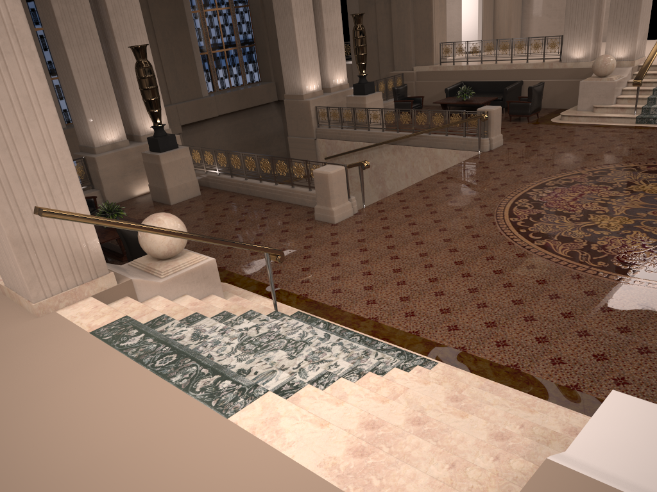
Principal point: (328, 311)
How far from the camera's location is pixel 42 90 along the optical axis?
4.40 m

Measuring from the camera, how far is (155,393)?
361 cm

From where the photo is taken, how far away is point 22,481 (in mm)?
3026

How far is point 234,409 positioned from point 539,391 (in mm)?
2688

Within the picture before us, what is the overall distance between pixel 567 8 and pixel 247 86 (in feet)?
38.6

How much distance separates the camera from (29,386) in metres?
3.86

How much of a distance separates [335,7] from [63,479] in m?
14.7

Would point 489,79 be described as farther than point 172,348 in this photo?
Yes

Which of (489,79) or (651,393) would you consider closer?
(651,393)

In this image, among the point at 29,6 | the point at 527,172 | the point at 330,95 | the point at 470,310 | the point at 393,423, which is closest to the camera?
the point at 393,423

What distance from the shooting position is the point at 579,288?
20.3 feet

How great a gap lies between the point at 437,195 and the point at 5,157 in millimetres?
6864

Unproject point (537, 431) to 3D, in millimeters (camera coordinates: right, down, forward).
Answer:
(1352, 783, 3660)

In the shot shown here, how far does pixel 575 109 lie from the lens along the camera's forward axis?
45.2 feet

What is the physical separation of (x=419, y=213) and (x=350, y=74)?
493 inches

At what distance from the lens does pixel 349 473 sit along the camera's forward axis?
9.21 feet

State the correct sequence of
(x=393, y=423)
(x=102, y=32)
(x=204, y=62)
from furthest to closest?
(x=204, y=62) → (x=102, y=32) → (x=393, y=423)

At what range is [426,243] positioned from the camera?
7.81 m

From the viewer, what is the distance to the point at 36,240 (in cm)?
465

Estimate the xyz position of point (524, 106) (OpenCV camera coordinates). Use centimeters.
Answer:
(472, -492, 1360)

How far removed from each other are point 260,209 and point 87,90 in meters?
4.22

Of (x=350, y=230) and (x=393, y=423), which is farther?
(x=350, y=230)

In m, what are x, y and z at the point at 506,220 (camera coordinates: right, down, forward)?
(2.59, -1.31, 8.23)
